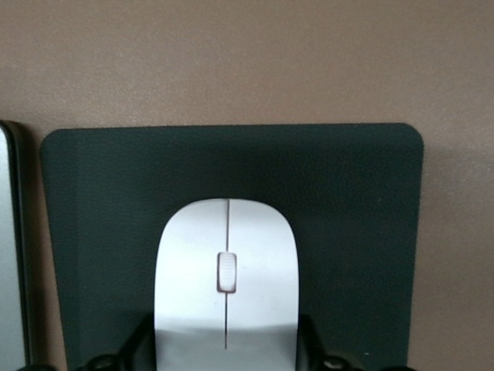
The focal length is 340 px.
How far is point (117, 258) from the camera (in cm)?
15.0
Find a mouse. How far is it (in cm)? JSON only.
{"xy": [227, 273], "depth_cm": 13.6}
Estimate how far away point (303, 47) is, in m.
0.138
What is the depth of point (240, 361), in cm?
14.0
